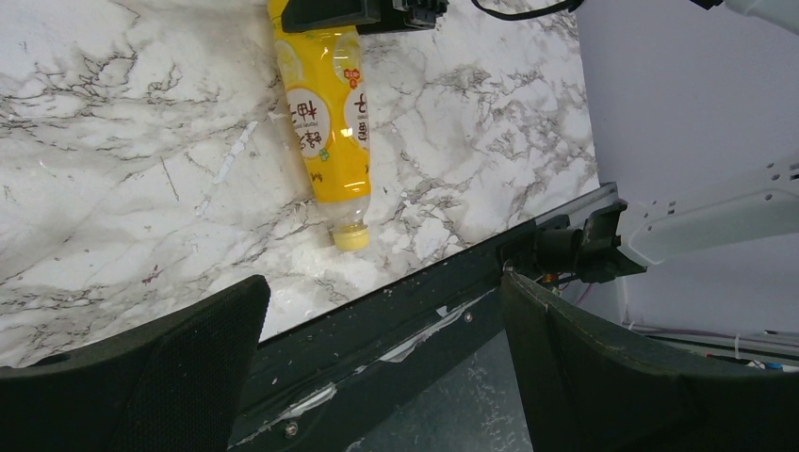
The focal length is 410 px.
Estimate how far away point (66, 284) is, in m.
0.247
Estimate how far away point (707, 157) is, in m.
0.680
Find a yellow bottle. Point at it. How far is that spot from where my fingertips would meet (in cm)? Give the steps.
Where the fingertips would meet: pixel (383, 282), depth ~ 14.9 cm
Yellow bottle: pixel (320, 52), depth ~ 30.1 cm
Ahead = object depth - fingertip depth = 30.1 - 14.9 = 15.2 cm
Right of the fingertips ~ -5.4 cm
Down from the fingertips ~ -15.1 cm
Straight-line distance = sqrt(ahead**2 + right**2 + down**2) = sqrt(15.2**2 + (-5.4)**2 + (-15.1)**2) = 22.1 cm
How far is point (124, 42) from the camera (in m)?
0.270
